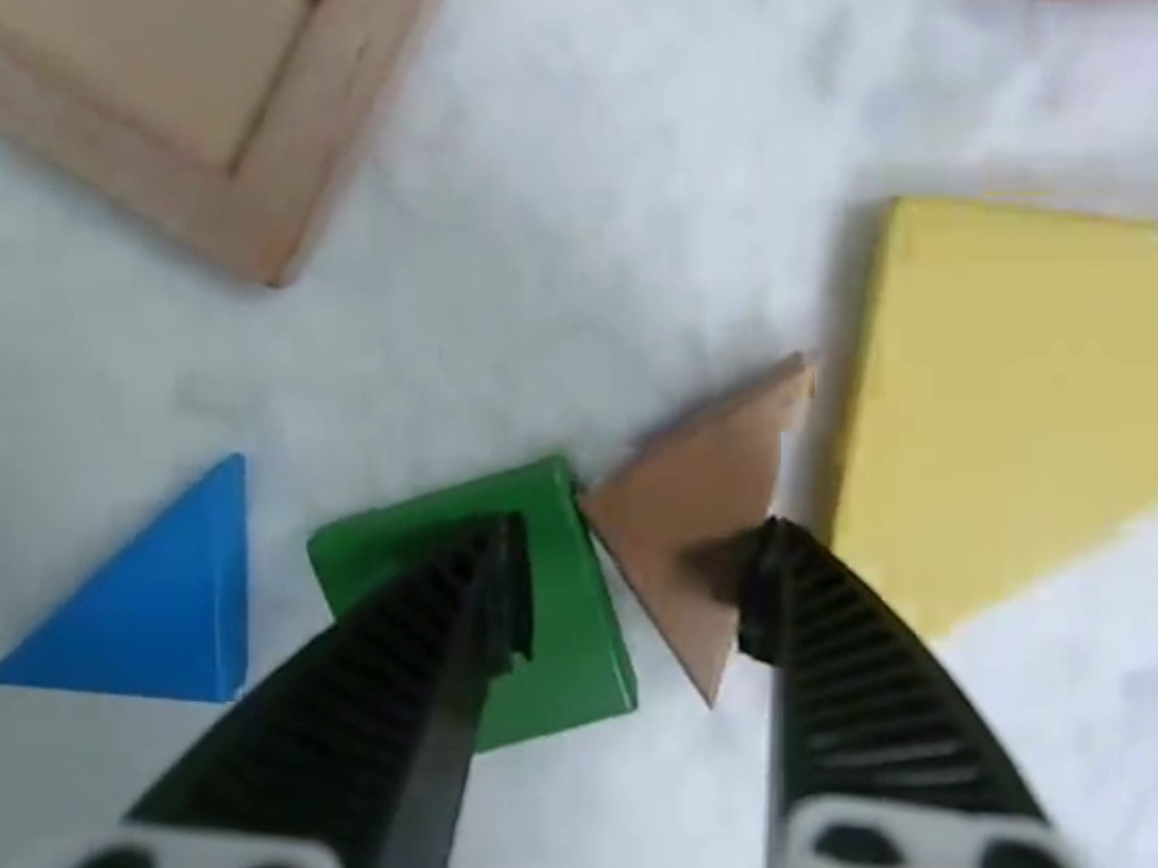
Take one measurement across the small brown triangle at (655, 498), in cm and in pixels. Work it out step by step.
Real size ≈ 2.0 cm
Opposite edges: (600, 481), (753, 529)
Size in pixels = √((753 − 600)² + (529 − 481)²) = 160 px
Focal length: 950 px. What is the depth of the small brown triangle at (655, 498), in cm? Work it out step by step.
Distance = focal length × real size ÷ size in pixels = 950 × 2.0 ÷ 160 = 11.9 cm
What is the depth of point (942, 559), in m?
0.118
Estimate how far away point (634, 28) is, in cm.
11.2
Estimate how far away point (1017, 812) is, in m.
0.079
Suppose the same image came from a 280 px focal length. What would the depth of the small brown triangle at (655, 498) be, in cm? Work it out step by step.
Distance = focal length × real size ÷ size in pixels = 280 × 2.0 ÷ 160 = 3.5 cm
